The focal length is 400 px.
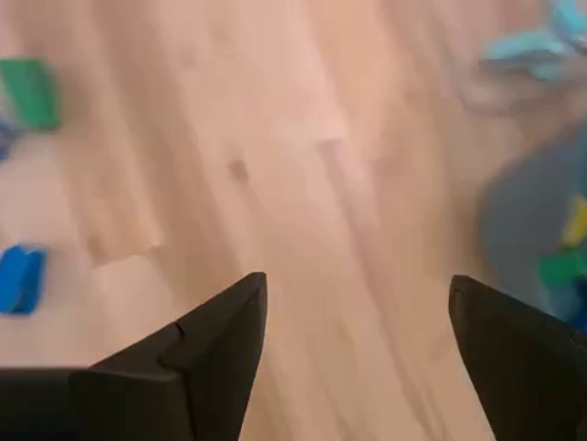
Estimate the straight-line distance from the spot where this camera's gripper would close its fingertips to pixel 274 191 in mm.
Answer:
151

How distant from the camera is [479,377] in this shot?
0.086m

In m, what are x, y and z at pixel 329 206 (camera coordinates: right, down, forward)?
(0.023, -0.009, 0.251)

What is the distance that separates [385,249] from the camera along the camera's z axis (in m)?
0.249

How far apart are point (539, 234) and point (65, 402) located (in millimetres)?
275

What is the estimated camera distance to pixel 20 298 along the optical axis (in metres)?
0.234

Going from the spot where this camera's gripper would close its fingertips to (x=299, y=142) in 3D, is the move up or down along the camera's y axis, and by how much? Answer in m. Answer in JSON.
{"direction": "up", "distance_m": 0.068}

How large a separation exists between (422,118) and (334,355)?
161 mm

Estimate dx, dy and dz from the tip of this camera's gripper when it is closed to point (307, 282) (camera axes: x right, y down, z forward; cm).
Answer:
(-1.0, 2.0, 14.1)

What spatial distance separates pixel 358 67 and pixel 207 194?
0.126m

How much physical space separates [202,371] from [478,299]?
59 millimetres

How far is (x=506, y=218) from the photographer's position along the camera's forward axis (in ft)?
0.814

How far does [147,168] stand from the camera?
252 millimetres

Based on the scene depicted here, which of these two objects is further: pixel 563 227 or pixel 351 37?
pixel 351 37

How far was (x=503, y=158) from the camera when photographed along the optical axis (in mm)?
251

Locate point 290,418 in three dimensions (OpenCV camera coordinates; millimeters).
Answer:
(-1, 121, 244)

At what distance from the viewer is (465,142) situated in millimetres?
252

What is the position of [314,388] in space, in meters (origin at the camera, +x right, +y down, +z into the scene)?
(0.014, 0.104, 0.245)

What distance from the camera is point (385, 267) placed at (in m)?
0.249

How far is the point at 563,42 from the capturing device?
214 mm

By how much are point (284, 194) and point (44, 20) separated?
183mm

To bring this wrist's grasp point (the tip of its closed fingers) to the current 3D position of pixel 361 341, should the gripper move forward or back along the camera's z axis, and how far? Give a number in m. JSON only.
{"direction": "forward", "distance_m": 0.139}

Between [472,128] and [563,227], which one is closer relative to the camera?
[563,227]

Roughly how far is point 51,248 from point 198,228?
8.8 centimetres
